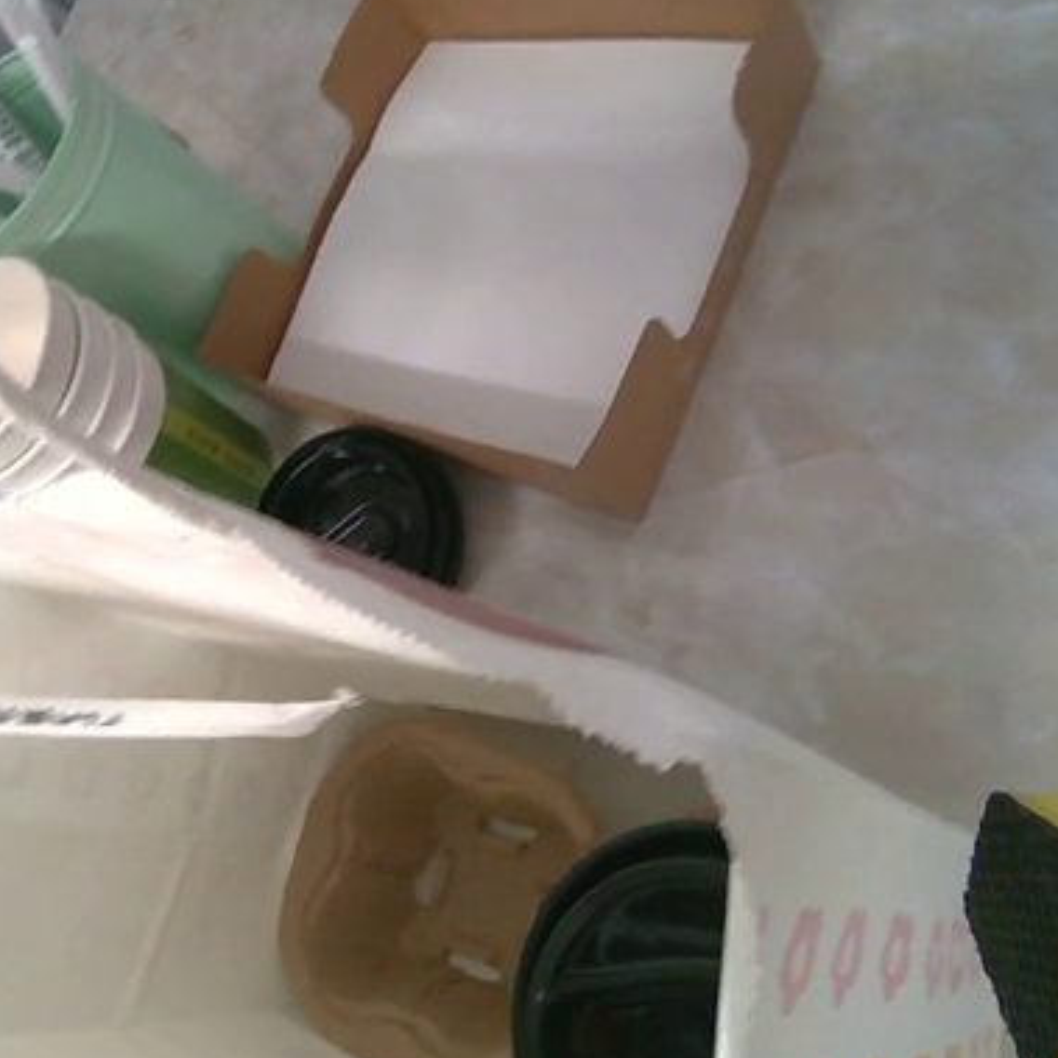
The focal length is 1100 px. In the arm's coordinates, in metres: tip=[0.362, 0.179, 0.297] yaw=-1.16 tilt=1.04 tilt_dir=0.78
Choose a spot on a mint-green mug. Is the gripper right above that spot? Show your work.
Mint-green mug: pixel (104, 202)
Spot straight below the gripper: (960, 953)
Offset right in the picture: about -0.248 m
Offset up in the picture: about 0.280 m
Picture right, in the arm's axes = (cos(yaw), sin(yaw)) = (cos(-1.16), sin(-1.16)) = (0.399, -0.917)
Picture up, in the arm's axes = (-sin(yaw), cos(yaw)) = (0.917, 0.399)
Move = offset right * picture right + offset up * picture up = -0.248 * (0.399, -0.917) + 0.280 * (0.917, 0.399) = (0.158, 0.339) m
New position = tip + move = (0.362, 0.179) + (0.158, 0.339) = (0.520, 0.518) m
Length of the move = sqrt(0.158^2 + 0.339^2) = 0.374 m
Lined up (within 0.02 m)? 0.374 >= 0.02, so no
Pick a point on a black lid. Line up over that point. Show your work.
Black lid: pixel (635, 972)
Spot straight below the gripper: (960, 953)
Offset right in the picture: about -0.047 m
Offset up in the picture: about -0.006 m
Picture right, in the arm's axes = (cos(yaw), sin(yaw)) = (cos(-1.16), sin(-1.16)) = (0.399, -0.917)
Picture up, in the arm's axes = (-sin(yaw), cos(yaw)) = (0.917, 0.399)
Move = offset right * picture right + offset up * picture up = -0.047 * (0.399, -0.917) + (-0.006) * (0.917, 0.399) = (-0.024, 0.041) m
New position = tip + move = (0.362, 0.179) + (-0.024, 0.041) = (0.338, 0.220) m
Length of the move = sqrt((-0.024)^2 + 0.041^2) = 0.048 m
Lined up to begin with (within 0.02 m)? 0.048 >= 0.02, so no
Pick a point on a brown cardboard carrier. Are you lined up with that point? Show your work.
Brown cardboard carrier: pixel (439, 861)
Spot straight below the gripper: (960, 953)
Offset right in the picture: about -0.169 m
Offset up in the picture: about 0.035 m
Picture right, in the arm's axes = (cos(yaw), sin(yaw)) = (cos(-1.16), sin(-1.16)) = (0.399, -0.917)
Picture up, in the arm's axes = (-sin(yaw), cos(yaw)) = (0.917, 0.399)
Move = offset right * picture right + offset up * picture up = -0.169 * (0.399, -0.917) + 0.035 * (0.917, 0.399) = (-0.035, 0.169) m
New position = tip + move = (0.362, 0.179) + (-0.035, 0.169) = (0.327, 0.348) m
Length of the move = sqrt((-0.035)^2 + 0.169^2) = 0.173 m
Lined up (within 0.02 m)? 0.173 >= 0.02, so no
